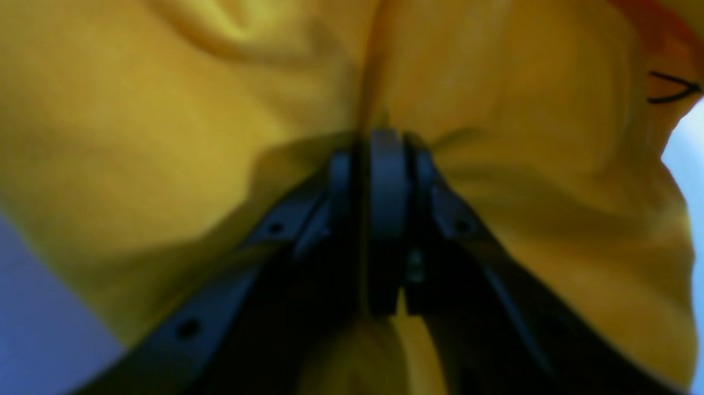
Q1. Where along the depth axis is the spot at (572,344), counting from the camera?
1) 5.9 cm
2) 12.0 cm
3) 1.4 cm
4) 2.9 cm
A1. 1

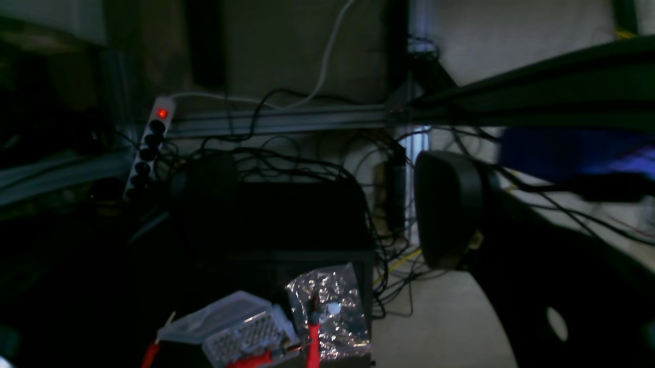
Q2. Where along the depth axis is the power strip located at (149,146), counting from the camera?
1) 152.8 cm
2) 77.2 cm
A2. 2

